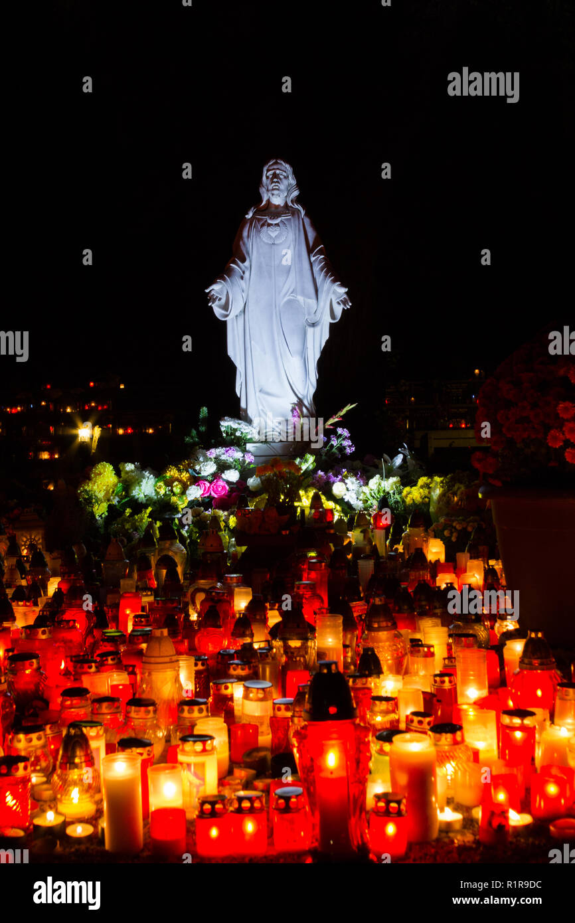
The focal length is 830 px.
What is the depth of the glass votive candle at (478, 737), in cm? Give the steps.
Endpoints: (479, 707), (480, 760)
Physical span ~ 14.3 cm
Span in the image = sqrt((480 - 479)**2 + (760 - 707)**2) = 53 px
Depth = focal length * physical span / span in the image = 830 * 14.3 / 53 = 223.9 cm
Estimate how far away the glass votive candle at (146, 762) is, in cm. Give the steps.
Endpoints: (144, 738), (144, 820)
Physical span ~ 19.9 cm
Span in the image = 820 - 738 = 82 px
Depth = focal length * physical span / span in the image = 830 * 19.9 / 82 = 201.4 cm
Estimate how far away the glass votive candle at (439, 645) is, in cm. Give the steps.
Endpoints: (435, 626), (435, 672)
Physical span ~ 16.6 cm
Span in the image = 672 - 626 = 46 px
Depth = focal length * physical span / span in the image = 830 * 16.6 / 46 = 299.5 cm
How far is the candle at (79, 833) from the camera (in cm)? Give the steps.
Endpoints: (65, 831), (94, 831)
Physical span ~ 6.8 cm
Span in the image = 94 - 65 = 29 px
Depth = focal length * physical span / span in the image = 830 * 6.8 / 29 = 194.6 cm
